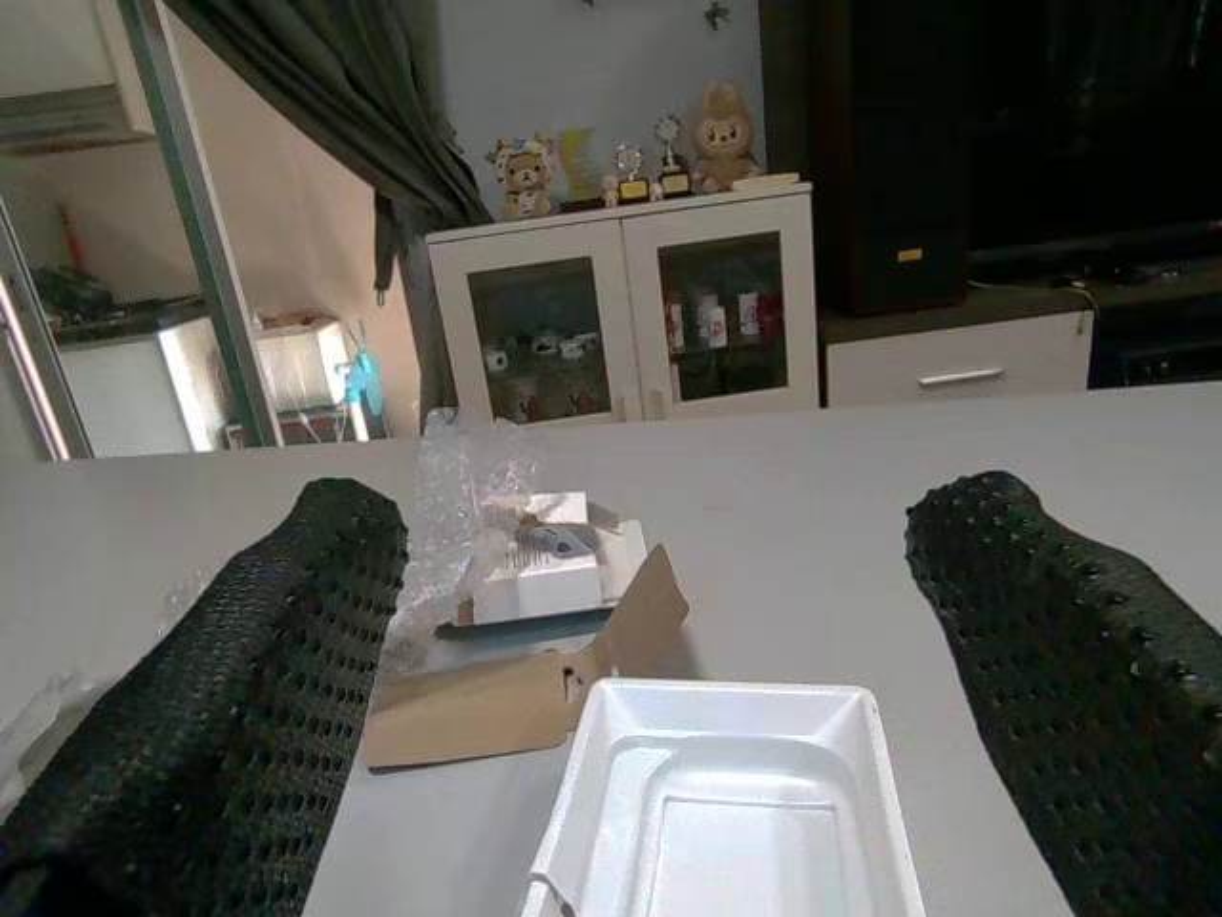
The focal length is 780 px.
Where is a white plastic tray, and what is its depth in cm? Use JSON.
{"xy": [715, 797], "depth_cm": 25.5}
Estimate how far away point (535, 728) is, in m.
0.307
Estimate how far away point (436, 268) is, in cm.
131.4
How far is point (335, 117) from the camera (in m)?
1.456
